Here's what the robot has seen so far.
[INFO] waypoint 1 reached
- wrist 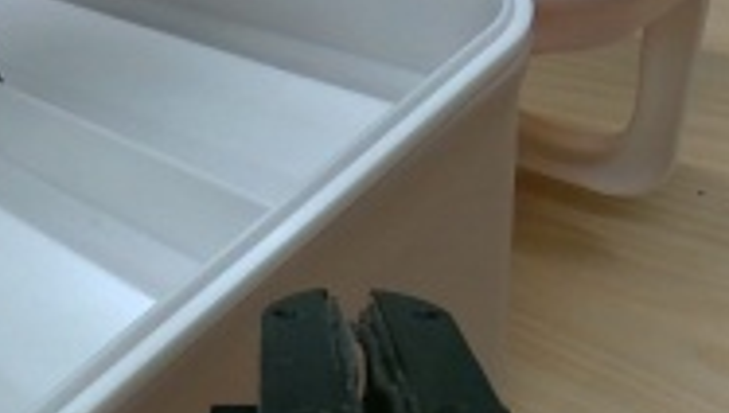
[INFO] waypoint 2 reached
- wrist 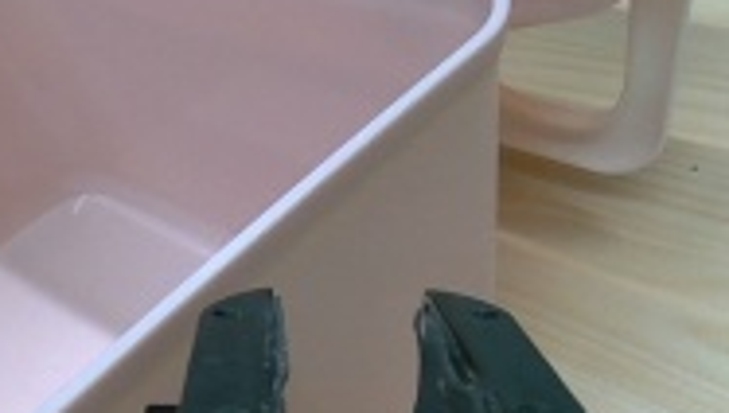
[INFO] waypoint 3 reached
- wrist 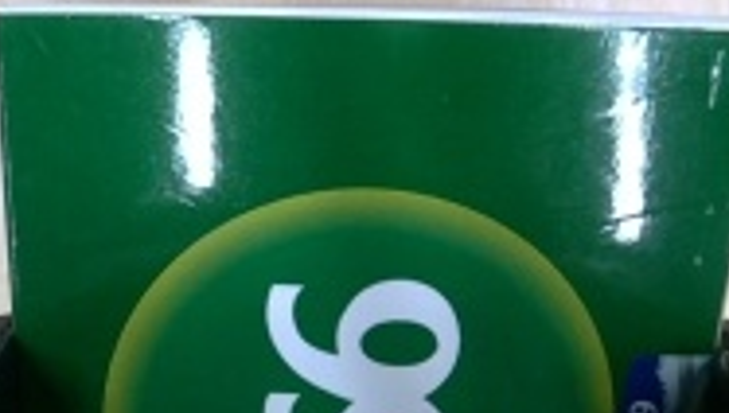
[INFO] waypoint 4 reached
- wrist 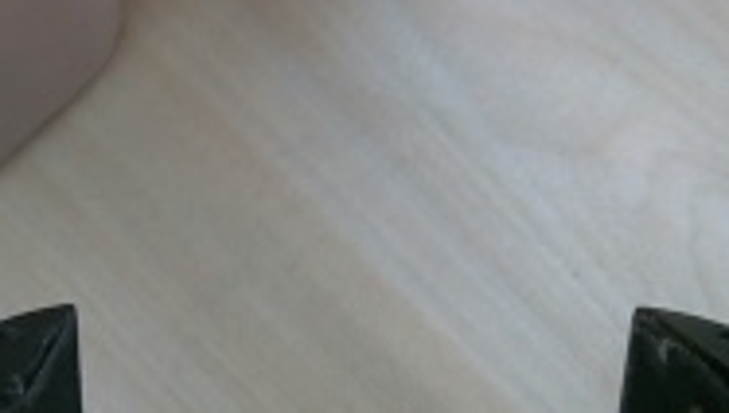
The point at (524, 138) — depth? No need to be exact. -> approximately 21 cm
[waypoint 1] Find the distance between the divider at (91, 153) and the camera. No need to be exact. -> approximately 19 cm
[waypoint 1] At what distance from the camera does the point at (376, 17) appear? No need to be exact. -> approximately 21 cm
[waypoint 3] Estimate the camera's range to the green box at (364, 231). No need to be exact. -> approximately 8 cm
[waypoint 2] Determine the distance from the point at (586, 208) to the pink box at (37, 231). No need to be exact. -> approximately 21 cm
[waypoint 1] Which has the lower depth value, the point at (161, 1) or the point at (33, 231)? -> the point at (33, 231)
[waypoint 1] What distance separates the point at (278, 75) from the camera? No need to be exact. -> approximately 23 cm
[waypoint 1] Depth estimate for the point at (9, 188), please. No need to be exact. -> approximately 20 cm
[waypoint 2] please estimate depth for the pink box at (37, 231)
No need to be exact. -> approximately 34 cm
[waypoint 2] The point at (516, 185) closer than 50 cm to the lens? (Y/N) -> Y
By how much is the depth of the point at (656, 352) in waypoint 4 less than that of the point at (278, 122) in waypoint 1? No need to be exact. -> 12 cm
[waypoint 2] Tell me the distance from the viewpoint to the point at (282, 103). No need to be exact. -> approximately 25 cm
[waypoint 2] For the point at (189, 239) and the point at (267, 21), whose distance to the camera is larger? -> the point at (189, 239)
